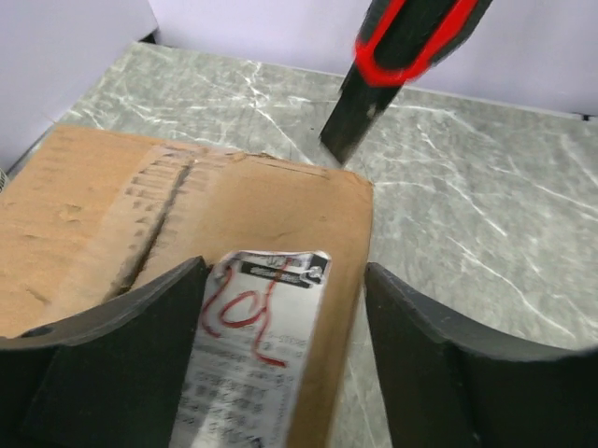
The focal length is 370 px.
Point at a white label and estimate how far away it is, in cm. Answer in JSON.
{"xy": [263, 296], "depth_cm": 14.7}
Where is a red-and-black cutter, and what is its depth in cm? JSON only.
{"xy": [405, 36], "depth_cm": 11.7}
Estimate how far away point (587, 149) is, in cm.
41.2
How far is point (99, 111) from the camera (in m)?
0.493
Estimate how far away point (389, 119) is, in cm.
45.3
